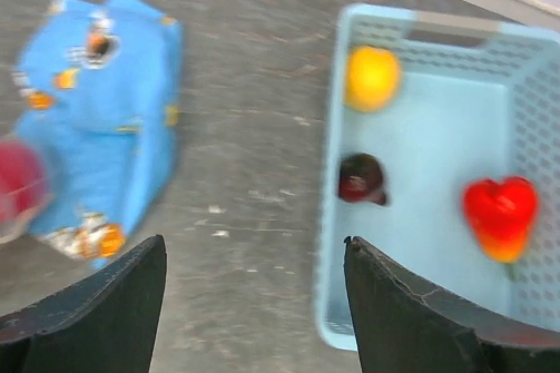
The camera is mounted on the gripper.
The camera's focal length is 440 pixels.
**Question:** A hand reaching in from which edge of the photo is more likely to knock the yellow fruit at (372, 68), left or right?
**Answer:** right

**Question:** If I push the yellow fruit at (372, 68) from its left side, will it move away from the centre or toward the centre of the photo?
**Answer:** away from the centre

